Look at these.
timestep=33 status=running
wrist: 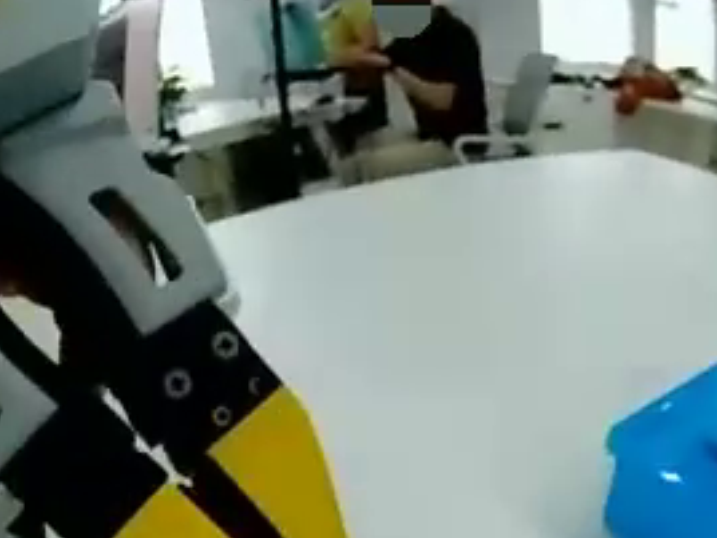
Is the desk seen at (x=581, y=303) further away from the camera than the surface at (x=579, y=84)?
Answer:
no
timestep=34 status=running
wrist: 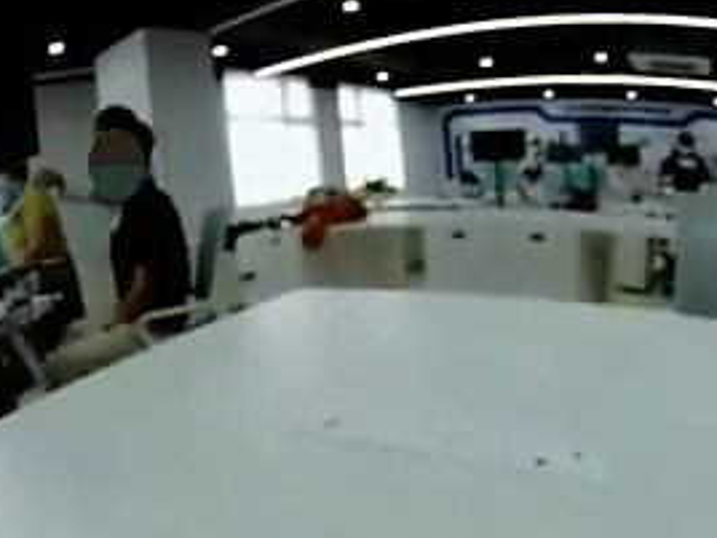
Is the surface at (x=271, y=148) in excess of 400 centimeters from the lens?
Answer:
yes
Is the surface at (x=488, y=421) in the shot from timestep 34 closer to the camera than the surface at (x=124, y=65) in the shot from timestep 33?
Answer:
yes
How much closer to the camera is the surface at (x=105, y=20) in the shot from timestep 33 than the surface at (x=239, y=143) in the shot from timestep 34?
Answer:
470.7 centimeters
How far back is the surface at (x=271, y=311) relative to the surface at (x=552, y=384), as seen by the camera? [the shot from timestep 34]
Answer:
46.8 centimeters
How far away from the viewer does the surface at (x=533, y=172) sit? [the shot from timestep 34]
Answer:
564.2 centimeters
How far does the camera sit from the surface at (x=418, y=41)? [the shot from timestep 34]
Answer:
548.7 centimeters
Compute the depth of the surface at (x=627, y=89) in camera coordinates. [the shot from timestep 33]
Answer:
282.2 centimeters
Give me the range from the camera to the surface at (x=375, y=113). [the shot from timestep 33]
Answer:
256.6 centimeters
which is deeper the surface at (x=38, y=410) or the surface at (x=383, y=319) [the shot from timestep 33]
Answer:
the surface at (x=383, y=319)
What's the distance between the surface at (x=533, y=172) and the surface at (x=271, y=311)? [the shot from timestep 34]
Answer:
512.2 centimeters
